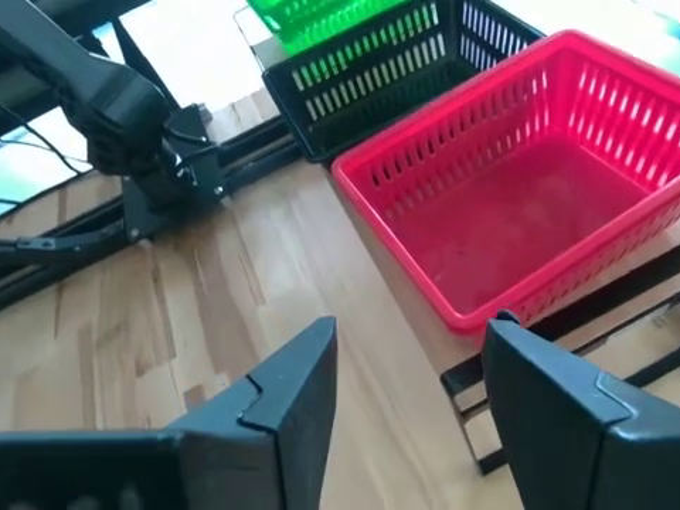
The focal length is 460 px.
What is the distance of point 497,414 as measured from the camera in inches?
3.59

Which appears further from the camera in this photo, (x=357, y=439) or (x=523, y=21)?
(x=357, y=439)

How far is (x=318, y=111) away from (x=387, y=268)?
14.5 cm

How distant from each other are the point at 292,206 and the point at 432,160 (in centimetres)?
29.7

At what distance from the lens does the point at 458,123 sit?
0.25 meters

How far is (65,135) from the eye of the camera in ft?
2.49

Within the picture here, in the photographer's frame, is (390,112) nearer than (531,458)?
No

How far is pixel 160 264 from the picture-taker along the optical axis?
0.54 m

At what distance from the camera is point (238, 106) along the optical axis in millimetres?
673

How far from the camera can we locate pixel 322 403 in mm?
83

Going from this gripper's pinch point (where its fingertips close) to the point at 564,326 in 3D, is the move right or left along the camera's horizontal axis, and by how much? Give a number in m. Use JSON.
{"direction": "right", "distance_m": 0.077}

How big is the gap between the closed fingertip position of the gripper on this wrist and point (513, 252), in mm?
157

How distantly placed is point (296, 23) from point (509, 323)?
1.092 ft

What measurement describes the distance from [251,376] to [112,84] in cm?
45.8

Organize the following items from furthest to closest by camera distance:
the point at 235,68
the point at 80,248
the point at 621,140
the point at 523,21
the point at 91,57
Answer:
the point at 235,68 → the point at 80,248 → the point at 91,57 → the point at 523,21 → the point at 621,140

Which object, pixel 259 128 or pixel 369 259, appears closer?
pixel 369 259

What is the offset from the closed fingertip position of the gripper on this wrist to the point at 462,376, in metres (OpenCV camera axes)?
(0.033, 0.032, 0.078)

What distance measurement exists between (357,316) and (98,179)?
0.47 metres

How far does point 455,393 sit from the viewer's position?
18.3 centimetres

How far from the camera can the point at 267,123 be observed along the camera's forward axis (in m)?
0.60

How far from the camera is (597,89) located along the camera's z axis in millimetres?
237

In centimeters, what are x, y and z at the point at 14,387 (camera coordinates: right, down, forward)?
(-33.7, 13.8, 49.6)

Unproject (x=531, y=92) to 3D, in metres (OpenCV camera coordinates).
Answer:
(0.110, -0.092, 0.254)

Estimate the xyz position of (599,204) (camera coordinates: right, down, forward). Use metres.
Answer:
(0.142, -0.027, 0.240)

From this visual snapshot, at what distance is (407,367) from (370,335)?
46 mm

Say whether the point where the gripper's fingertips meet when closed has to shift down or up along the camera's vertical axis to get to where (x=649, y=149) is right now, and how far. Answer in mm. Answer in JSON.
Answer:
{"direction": "up", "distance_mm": 72}

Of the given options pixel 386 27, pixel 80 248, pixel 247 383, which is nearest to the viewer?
pixel 247 383
